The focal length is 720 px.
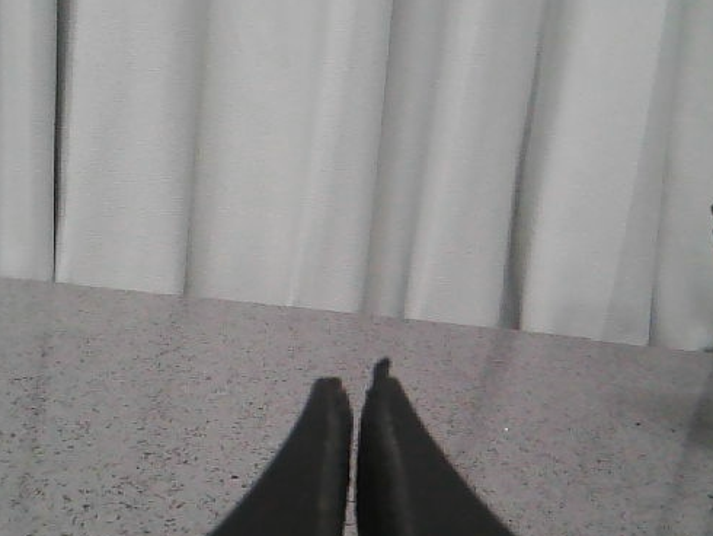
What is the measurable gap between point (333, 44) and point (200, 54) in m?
0.11

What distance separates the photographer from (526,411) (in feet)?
1.67

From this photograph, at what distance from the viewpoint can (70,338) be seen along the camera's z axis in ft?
1.66

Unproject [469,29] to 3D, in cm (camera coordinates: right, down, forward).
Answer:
(9.5, -20.0, 59.5)

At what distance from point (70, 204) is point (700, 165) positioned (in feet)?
1.89

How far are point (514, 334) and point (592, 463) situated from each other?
224 mm

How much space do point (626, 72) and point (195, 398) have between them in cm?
44.1

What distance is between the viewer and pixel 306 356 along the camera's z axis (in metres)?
0.54

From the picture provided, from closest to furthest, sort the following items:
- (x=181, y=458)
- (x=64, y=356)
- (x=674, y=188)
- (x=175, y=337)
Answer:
(x=181, y=458) → (x=64, y=356) → (x=175, y=337) → (x=674, y=188)

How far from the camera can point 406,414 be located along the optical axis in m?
0.10

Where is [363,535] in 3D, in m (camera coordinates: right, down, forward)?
(0.001, 0.038, 0.106)

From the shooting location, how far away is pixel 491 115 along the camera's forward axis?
62.5 cm

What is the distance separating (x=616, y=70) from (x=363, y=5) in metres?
0.23

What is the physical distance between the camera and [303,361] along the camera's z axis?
52.8cm

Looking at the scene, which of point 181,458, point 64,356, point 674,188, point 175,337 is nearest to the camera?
point 181,458

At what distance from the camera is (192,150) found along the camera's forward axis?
0.60 meters

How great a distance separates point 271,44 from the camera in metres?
0.59

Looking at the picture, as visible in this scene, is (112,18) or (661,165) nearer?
(112,18)

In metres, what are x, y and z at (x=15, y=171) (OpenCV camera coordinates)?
(-0.274, -0.078, 0.578)

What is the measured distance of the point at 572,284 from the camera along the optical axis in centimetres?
67.3

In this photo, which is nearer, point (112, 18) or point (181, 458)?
point (181, 458)

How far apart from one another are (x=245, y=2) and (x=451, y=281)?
30.5cm
